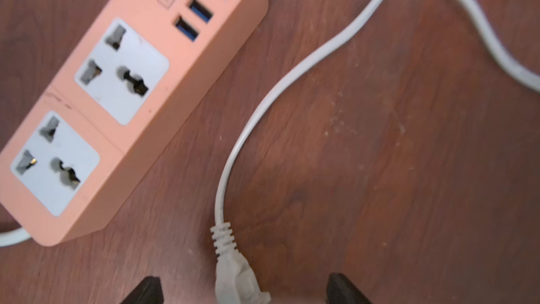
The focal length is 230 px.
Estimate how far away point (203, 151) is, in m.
0.129
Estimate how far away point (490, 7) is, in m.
0.117
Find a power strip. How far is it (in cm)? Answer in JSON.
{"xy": [184, 11], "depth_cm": 9.8}
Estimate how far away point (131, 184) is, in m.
0.123
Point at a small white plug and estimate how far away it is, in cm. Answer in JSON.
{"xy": [241, 298], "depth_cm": 10.4}
